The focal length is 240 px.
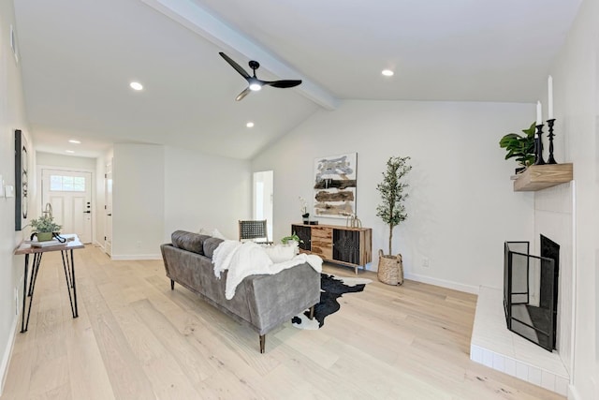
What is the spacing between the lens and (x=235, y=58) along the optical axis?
10.0ft

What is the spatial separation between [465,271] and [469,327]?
3.80 feet

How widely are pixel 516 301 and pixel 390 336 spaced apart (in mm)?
1291

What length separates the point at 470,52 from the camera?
6.97 feet

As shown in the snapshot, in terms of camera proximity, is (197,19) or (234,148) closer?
(197,19)

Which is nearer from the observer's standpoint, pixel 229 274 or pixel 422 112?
pixel 229 274

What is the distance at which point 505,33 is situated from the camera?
1774 millimetres

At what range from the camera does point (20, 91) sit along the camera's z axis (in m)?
2.75

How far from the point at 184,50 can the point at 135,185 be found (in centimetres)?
327

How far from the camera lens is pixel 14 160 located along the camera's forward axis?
7.55 ft

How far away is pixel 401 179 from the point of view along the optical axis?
3.96 meters

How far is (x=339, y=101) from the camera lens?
15.5 ft

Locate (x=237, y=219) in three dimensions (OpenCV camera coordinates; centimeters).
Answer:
(-167, 53, 658)

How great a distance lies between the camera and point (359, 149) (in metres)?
4.49

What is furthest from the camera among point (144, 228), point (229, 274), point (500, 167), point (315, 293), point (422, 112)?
point (144, 228)

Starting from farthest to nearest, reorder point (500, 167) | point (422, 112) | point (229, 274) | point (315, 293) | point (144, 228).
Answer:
point (144, 228) > point (422, 112) > point (500, 167) > point (315, 293) > point (229, 274)

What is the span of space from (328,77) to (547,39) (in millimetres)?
2230

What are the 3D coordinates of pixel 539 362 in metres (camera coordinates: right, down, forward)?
(1.71, 1.16, 1.75)

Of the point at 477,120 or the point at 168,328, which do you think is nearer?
the point at 168,328

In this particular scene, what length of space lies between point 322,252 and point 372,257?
886 mm

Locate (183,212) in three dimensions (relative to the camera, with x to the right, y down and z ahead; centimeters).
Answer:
(-262, 28, 556)

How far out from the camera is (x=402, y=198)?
155 inches

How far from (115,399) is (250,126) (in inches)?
180
